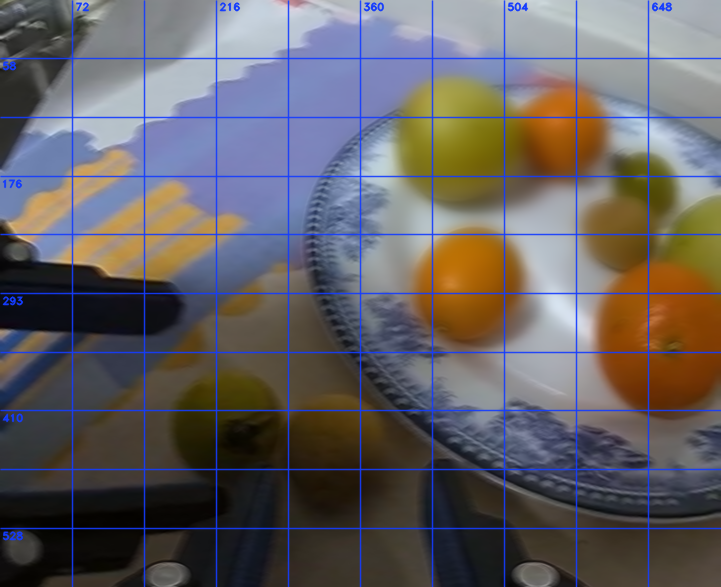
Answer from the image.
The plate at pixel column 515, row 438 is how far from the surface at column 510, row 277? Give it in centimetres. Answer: Approximately 4.5 cm.
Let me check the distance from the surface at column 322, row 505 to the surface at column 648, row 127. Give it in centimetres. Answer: Approximately 23.1 cm.
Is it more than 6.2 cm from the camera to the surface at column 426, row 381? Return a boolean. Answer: True
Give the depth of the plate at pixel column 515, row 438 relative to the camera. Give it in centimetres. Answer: Approximately 12.9 cm.
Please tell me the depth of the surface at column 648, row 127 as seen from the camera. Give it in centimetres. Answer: Approximately 23.1 cm.
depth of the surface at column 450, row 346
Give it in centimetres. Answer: Approximately 15.4 cm.
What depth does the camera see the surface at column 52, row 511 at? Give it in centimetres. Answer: Approximately 8.3 cm.
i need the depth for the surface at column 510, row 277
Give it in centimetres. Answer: Approximately 14.7 cm.
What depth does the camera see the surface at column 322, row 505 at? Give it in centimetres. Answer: Approximately 13.0 cm.
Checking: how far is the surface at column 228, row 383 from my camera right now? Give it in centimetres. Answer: Approximately 13.0 cm.
